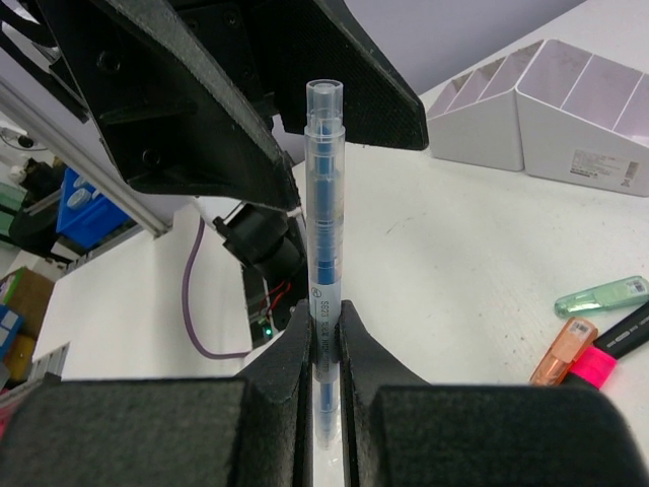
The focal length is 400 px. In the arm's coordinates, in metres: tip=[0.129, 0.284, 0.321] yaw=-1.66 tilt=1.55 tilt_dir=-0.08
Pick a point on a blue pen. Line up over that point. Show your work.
Blue pen: at (321, 202)
Going straight down, the gripper lands at: (328, 297)
Error right in the image ≈ 0.026 m
Error up in the image ≈ -0.013 m (measured parallel to the ground, though from here the point appears above the landing spot)
Image right, in the arm's axes = (cos(yaw), sin(yaw)) = (cos(-1.66), sin(-1.66)) = (-0.089, -0.996)
Image up, in the arm's axes = (-sin(yaw), cos(yaw)) = (0.996, -0.089)
Move = error right * image right + error up * image up = 0.026 * (-0.089, -0.996) + (-0.013) * (0.996, -0.089) = (-0.015, -0.025) m
Target = tip + move = (0.129, 0.284) + (-0.015, -0.025) = (0.114, 0.259) m
Length of the move = sqrt((-0.015)^2 + (-0.025)^2) = 0.029 m
Already lined up (within 0.02 m)? 0.029 >= 0.02, so no
